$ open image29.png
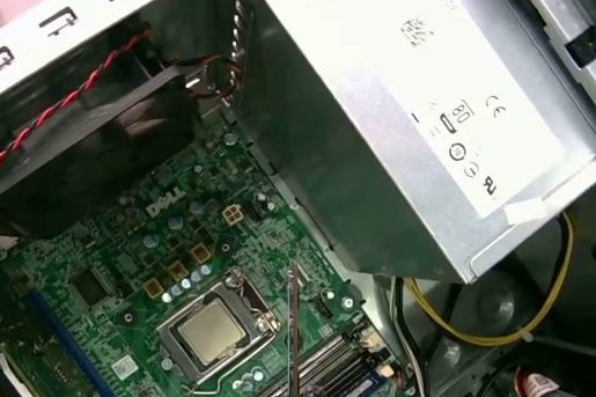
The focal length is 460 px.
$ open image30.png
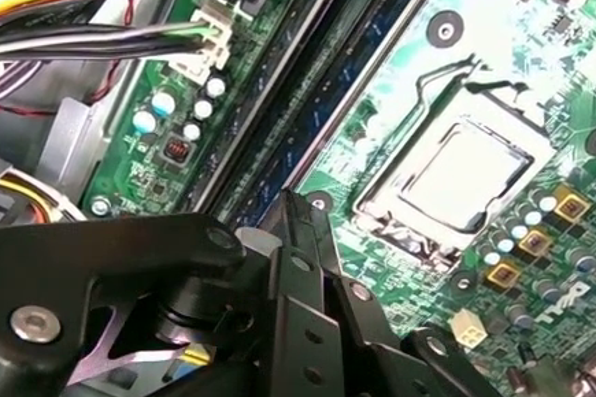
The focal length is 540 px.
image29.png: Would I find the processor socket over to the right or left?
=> left
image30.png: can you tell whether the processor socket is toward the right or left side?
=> right
